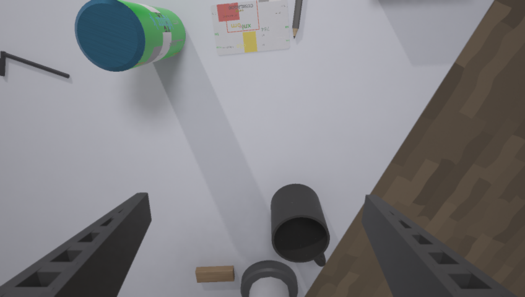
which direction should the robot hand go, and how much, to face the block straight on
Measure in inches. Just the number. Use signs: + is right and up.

(-2.7, -11.2)

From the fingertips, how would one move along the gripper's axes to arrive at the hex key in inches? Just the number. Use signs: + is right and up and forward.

(-10.8, 1.2, 10.6)

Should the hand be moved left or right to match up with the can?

left

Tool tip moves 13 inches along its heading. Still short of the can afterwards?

no

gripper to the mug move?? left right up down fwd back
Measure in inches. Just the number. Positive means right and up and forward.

(2.2, -7.8, 9.9)

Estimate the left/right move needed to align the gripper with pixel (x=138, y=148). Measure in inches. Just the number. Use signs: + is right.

-6.3

